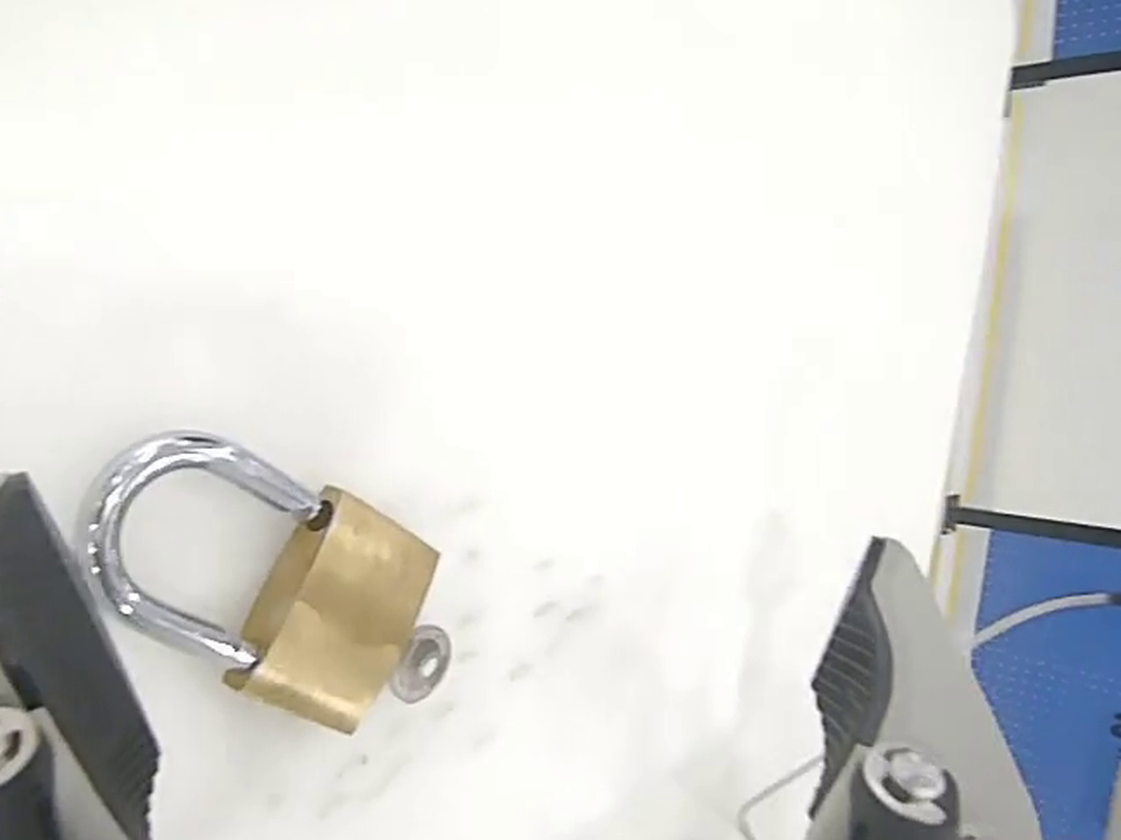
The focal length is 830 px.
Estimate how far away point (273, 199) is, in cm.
15.5
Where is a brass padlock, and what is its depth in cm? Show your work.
Pixel: (328, 633)
Edges: (224, 678), (311, 489)
Apparent size = √((311 - 224)² + (678 - 489)²) = 208 px
True size ≈ 4.1 cm
Depth = focal length × true size / apparent size = 830 × 4.1 / 208 = 16.4 cm
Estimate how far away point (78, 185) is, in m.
0.130
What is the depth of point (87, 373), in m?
0.137
